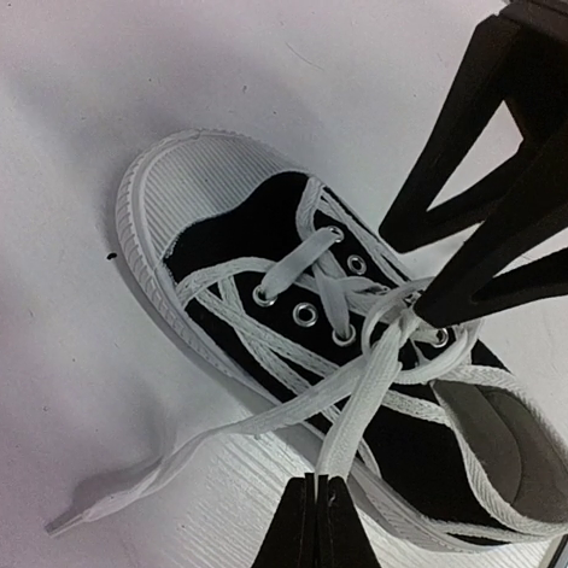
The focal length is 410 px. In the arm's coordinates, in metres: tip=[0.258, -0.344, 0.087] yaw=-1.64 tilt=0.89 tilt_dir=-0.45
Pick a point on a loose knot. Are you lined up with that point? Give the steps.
Loose knot: at (393, 316)
Where the gripper would land if lowered vertically: (242, 463)
Error right in the picture ≈ 0.030 m
Error up in the picture ≈ 0.051 m
Picture right, in the arm's axes = (cos(yaw), sin(yaw)) = (cos(-1.64), sin(-1.64)) = (-0.069, -0.998)
Picture up, in the arm's axes = (-sin(yaw), cos(yaw)) = (0.998, -0.069)
Move = error right × picture right + error up × picture up = 0.030 × (-0.069, -0.998) + 0.051 × (0.998, -0.069) = (0.049, -0.033) m
Goal = tip + move = (0.258, -0.344) + (0.049, -0.033) = (0.307, -0.377) m
Distance to move = √(0.049² + (-0.033)²) = 0.059 m
Lined up (within 0.02 m)? 0.059 ≥ 0.02, so no
